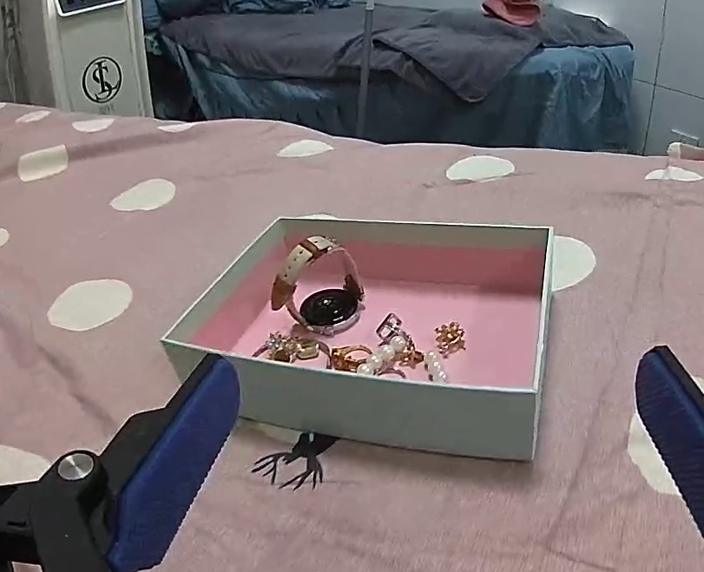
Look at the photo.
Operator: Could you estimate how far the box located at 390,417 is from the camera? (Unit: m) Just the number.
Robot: 0.25
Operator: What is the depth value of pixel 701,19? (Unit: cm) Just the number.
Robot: 100
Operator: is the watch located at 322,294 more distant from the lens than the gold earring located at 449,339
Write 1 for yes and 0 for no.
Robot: 1
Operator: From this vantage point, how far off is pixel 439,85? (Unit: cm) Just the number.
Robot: 91
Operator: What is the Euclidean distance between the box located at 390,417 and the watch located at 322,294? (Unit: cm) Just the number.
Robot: 14
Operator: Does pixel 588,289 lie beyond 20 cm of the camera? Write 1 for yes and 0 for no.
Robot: 1
